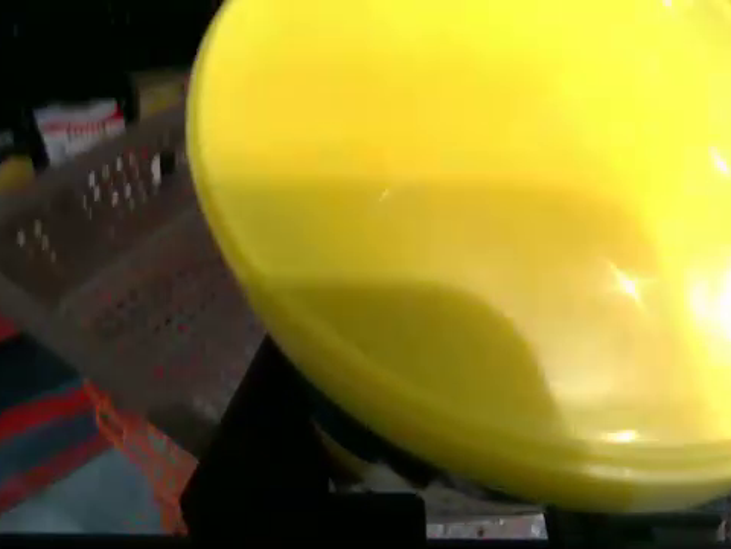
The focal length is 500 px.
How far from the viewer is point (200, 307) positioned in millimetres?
385

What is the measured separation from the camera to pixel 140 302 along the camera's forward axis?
1.233 feet

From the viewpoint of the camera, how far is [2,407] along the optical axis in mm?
867

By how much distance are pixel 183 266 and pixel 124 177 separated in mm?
76

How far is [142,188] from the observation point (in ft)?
1.288

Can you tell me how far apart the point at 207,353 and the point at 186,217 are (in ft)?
0.415

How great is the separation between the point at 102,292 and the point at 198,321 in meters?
0.070

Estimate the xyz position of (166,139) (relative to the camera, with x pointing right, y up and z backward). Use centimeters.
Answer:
(-15.1, 10.3, -39.4)

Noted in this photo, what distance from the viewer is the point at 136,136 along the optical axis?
1.232 ft

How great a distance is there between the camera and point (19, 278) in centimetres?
32.6

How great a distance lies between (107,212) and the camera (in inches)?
14.78

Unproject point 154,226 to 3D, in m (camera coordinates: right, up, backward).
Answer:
(-0.168, 0.038, -0.412)

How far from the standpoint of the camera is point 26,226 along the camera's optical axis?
1.072ft

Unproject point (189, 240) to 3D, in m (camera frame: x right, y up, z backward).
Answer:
(-0.142, 0.027, -0.417)

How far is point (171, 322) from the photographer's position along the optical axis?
373mm

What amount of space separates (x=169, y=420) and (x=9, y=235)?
0.165m

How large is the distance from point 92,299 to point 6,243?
2.65 inches

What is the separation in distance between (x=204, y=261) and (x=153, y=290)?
4.5 centimetres
